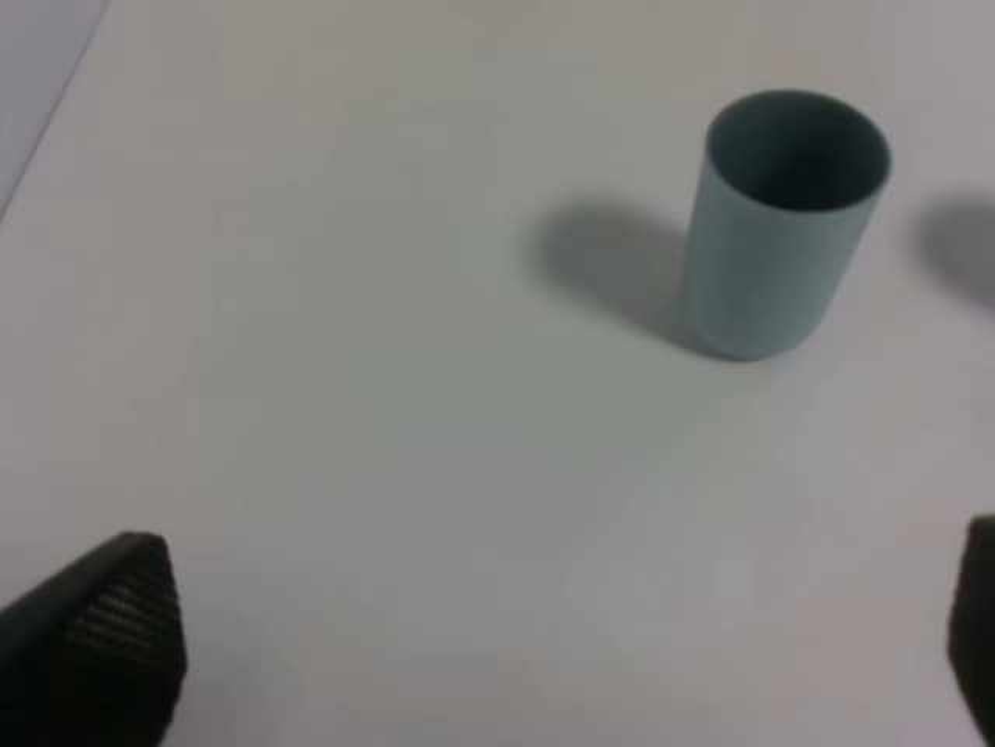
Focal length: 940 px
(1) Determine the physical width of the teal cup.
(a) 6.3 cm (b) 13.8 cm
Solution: (a) 6.3 cm
